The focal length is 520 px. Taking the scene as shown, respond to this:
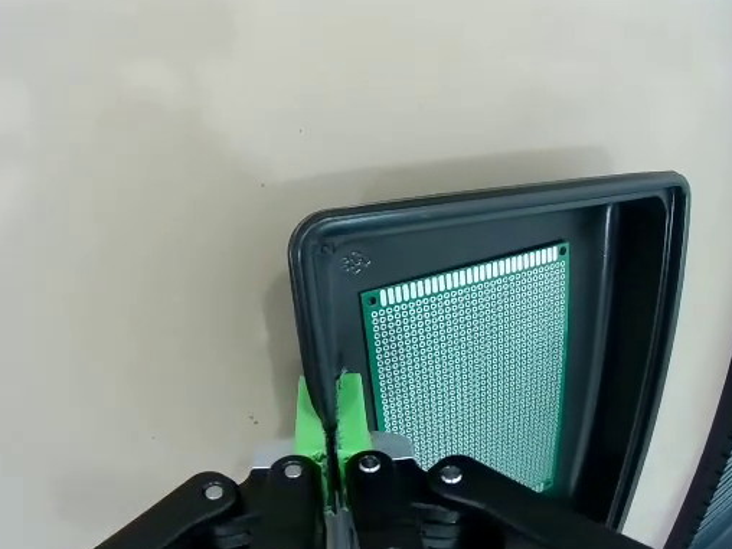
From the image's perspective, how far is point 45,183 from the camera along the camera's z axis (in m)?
0.107

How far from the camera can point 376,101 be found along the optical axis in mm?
135

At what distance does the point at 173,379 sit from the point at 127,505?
0.159 feet

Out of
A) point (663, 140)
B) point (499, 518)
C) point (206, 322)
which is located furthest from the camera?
point (663, 140)

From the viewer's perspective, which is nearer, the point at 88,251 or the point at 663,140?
the point at 88,251

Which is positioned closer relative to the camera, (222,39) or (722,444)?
(222,39)

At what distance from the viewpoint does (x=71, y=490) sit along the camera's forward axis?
0.131m

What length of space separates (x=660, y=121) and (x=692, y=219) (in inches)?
2.22

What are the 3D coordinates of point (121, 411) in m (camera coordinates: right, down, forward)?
(-0.068, 0.039, 0.131)

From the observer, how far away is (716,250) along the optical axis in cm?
23.0

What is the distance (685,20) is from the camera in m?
0.176

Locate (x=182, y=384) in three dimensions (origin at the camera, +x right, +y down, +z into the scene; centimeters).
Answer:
(-5.1, 3.1, 13.7)

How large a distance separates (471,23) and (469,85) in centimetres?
1.9

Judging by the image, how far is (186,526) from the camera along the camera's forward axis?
0.278 feet

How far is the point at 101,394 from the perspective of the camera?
5.02 inches

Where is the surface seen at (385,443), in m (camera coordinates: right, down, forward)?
(0.005, 0.039, 0.116)

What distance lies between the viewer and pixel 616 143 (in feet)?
0.577

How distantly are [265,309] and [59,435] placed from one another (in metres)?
0.072

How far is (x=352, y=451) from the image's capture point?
11.2 cm

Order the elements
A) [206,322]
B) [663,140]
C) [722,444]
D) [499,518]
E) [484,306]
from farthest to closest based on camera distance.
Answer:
[722,444], [663,140], [484,306], [206,322], [499,518]

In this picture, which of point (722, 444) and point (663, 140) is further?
point (722, 444)

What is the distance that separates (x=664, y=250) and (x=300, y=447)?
13.6 cm

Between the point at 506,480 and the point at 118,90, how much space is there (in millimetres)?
122
